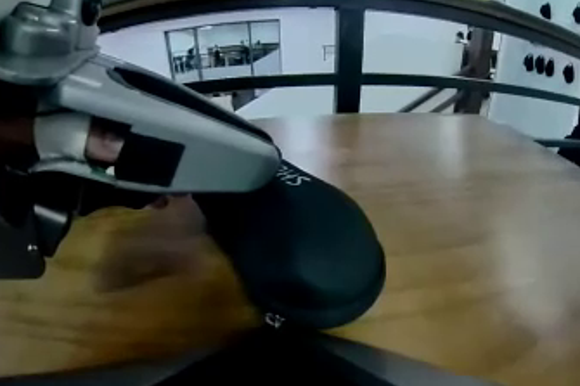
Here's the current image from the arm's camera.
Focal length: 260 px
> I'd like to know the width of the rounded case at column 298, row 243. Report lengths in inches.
2.6 in.
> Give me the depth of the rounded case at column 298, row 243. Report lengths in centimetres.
10.8 cm.
